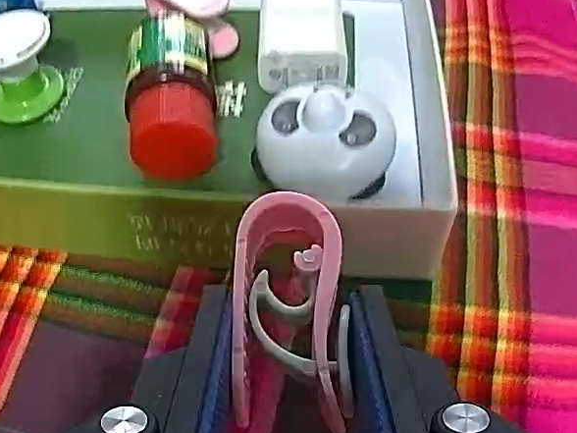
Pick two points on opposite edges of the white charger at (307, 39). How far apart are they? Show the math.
Real size ≈ 3.1 cm
Opposite edges: (260, 41), (345, 39)
Size in the image = √((345 - 260)² + (41 - 39)²) = 85 px
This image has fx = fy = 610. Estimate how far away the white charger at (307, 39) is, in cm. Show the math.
Depth = focal length × real size / size in the image = 610 × 3.1 / 85 = 22.2 cm
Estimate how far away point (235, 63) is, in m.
0.239
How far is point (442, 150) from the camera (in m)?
0.169
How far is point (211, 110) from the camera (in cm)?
19.3
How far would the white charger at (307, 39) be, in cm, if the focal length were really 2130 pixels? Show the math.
Depth = focal length × real size / size in the image = 2130 × 3.1 / 85 = 77.7 cm
